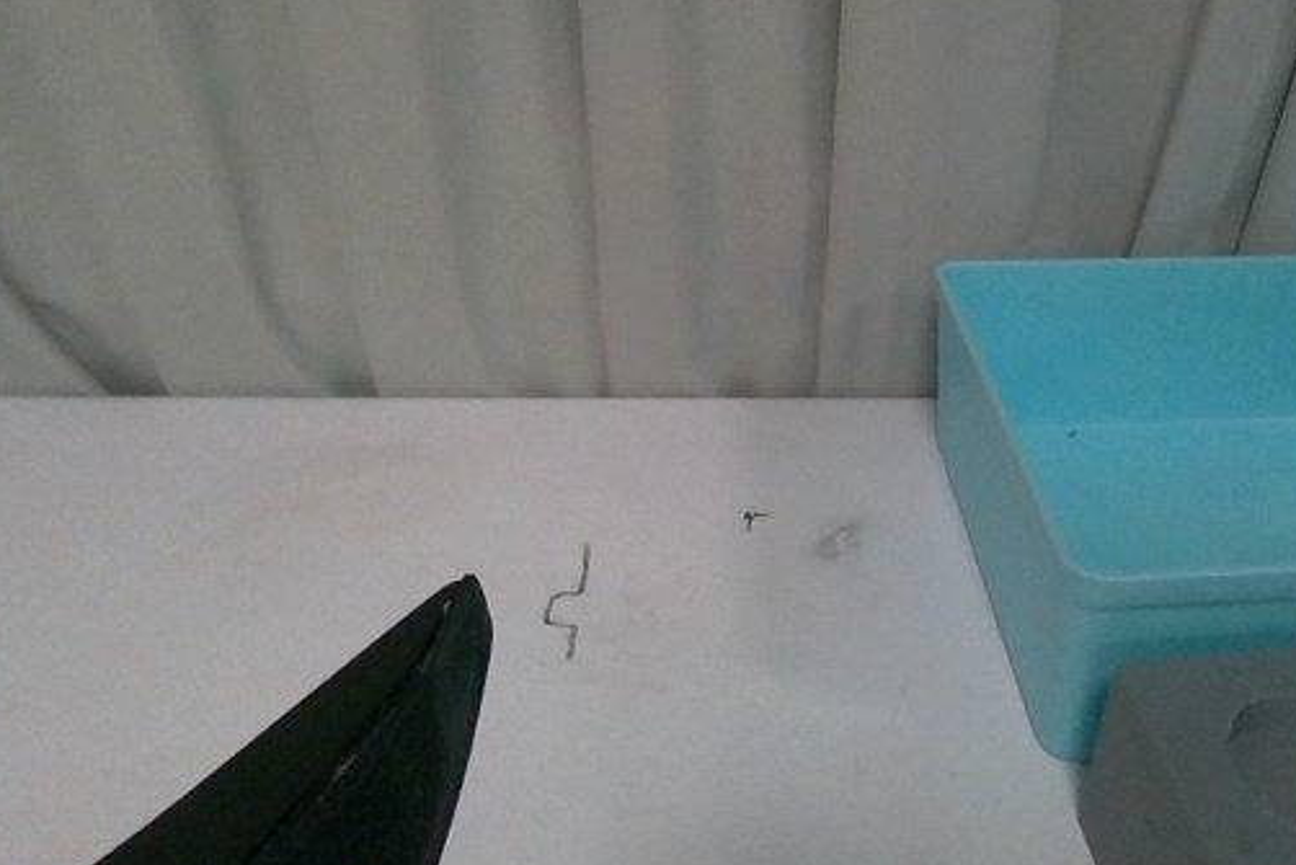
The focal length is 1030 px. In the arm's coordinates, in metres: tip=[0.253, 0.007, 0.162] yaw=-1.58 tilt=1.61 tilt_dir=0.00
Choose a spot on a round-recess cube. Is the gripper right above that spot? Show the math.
Round-recess cube: at (1232, 824)
Going straight down, the gripper lands: below the image
Offset right in the image: about 0.116 m
Offset up in the image: about 0.109 m
Image right, in the arm's axes = (cos(yaw), sin(yaw)) = (cos(-1.58), sin(-1.58)) = (-0.009, -1.000)
Image up, in the arm's axes = (-sin(yaw), cos(yaw)) = (1.000, -0.009)
Move = offset right * image right + offset up * image up = 0.116 * (-0.009, -1.000) + 0.109 * (1.000, -0.009) = (0.108, -0.117) m
New position = tip + move = (0.253, 0.007) + (0.108, -0.117) = (0.361, -0.110) m
Length of the move = sqrt(0.108^2 + (-0.117)^2) = 0.159 m
Lined up (within 0.02 m)? 0.159 >= 0.02, so no
